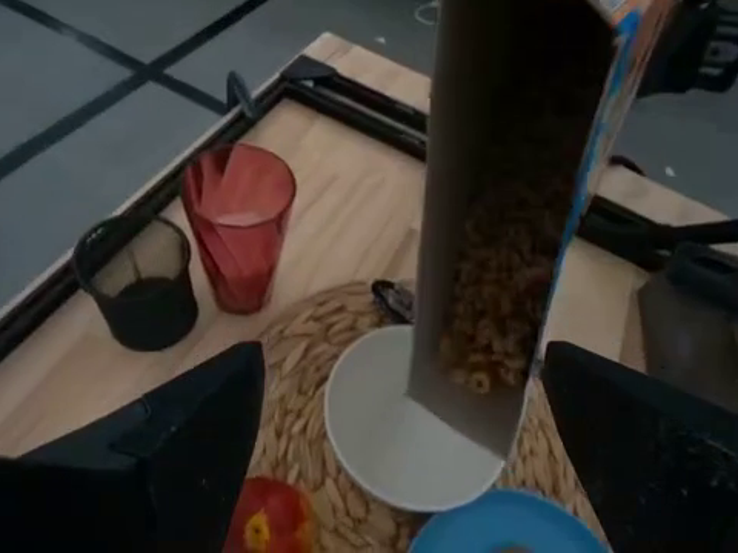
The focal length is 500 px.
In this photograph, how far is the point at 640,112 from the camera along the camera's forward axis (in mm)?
2428

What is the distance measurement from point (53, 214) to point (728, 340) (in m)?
1.74

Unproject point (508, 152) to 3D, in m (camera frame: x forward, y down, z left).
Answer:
(0.153, -0.038, -0.043)

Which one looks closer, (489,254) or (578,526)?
(489,254)

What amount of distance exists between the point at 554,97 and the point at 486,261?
0.06 m

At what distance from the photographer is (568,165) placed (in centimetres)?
14.4

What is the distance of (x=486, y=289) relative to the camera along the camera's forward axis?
0.18 meters

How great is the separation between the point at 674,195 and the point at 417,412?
568mm

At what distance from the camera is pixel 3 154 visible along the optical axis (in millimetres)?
1651

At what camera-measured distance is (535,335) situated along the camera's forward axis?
0.18 meters

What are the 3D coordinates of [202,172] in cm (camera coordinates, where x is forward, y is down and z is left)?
(41.2, -8.6, 13.8)

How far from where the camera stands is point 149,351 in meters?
0.46

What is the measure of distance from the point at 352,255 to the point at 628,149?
2.12 metres

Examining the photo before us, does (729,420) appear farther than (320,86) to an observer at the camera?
No

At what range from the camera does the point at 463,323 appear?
0.659ft

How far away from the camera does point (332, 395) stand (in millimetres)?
391

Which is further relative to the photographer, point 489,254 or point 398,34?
point 398,34

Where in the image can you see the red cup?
[240,215]

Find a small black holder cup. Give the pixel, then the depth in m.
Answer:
(139, 277), 0.485 m
